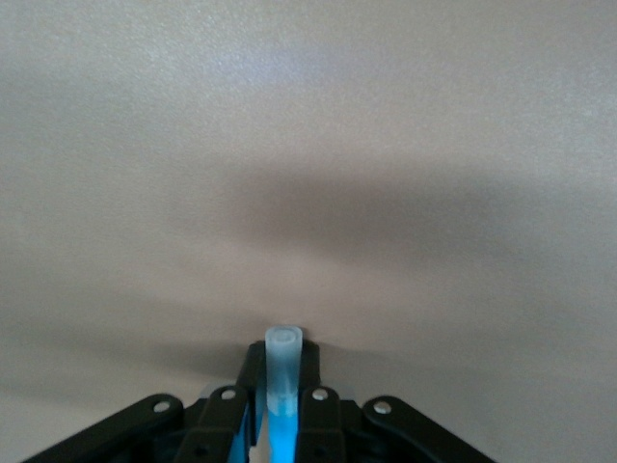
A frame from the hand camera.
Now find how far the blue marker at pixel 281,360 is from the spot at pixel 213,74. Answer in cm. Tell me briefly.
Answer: That's roughly 10.8 centimeters.
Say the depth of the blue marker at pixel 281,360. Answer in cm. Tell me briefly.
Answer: Around 14.4 centimeters.
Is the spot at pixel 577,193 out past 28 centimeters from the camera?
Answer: Nope.
